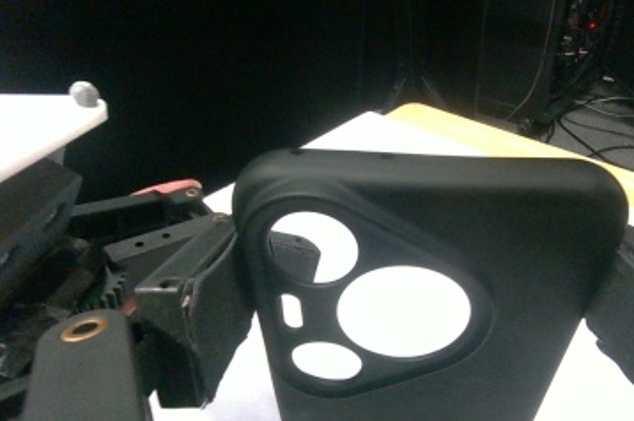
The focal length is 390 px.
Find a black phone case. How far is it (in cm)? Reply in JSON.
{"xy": [507, 223], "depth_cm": 7.3}
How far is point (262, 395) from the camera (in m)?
0.272
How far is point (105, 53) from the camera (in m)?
0.828
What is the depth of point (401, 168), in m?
0.073
